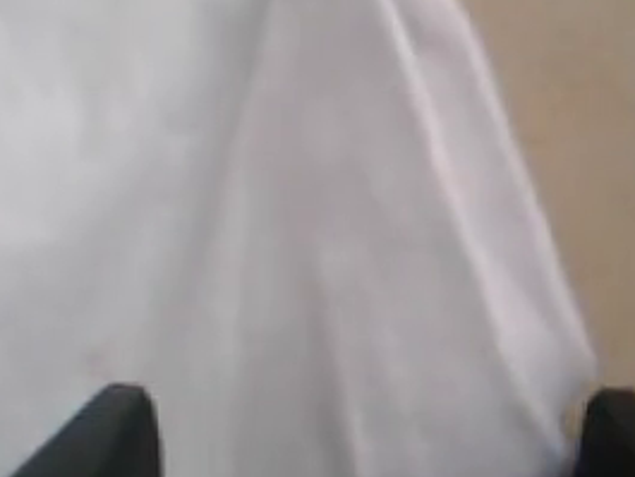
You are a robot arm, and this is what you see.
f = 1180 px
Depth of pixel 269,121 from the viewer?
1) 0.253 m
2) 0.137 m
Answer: 2
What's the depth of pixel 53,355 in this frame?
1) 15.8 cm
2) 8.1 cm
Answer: 1
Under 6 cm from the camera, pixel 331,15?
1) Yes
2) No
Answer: 2
